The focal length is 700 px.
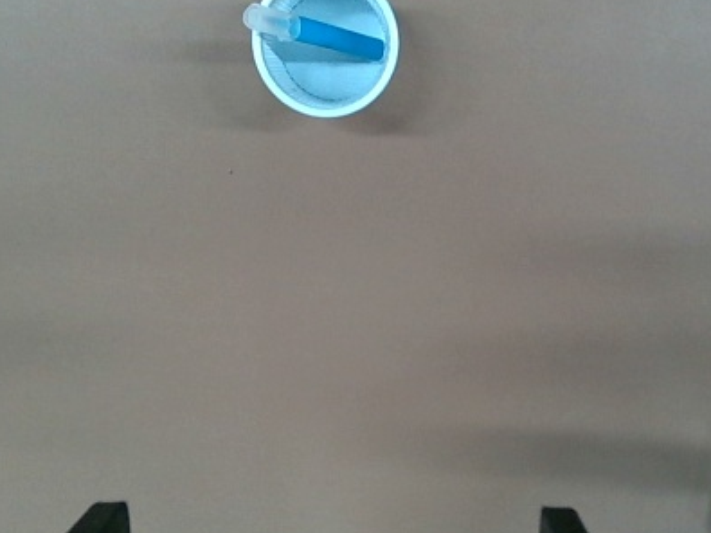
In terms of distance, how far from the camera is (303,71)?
0.526 meters

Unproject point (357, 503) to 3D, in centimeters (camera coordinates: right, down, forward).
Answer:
(0.2, 21.5, 63.0)

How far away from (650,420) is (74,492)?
51.7 centimetres

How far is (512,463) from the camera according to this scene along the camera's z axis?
61.7 cm

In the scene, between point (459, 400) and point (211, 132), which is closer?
point (211, 132)

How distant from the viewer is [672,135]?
536 millimetres

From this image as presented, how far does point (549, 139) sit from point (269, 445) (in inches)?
13.83

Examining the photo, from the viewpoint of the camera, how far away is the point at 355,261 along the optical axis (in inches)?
22.35

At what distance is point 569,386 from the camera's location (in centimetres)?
59.6

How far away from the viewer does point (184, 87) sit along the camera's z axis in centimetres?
53.2

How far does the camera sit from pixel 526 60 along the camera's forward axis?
0.523 metres

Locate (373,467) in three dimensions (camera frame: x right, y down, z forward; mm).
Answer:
(17, 179, 619)

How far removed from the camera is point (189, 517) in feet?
2.084

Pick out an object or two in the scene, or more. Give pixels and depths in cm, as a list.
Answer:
- blue cup [326,105]: 48.4 cm

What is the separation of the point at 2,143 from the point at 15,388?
0.207m

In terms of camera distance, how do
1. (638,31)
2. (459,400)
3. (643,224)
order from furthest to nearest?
(459,400)
(643,224)
(638,31)

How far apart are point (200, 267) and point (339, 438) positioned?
0.191 metres

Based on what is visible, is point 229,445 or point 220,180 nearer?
point 220,180
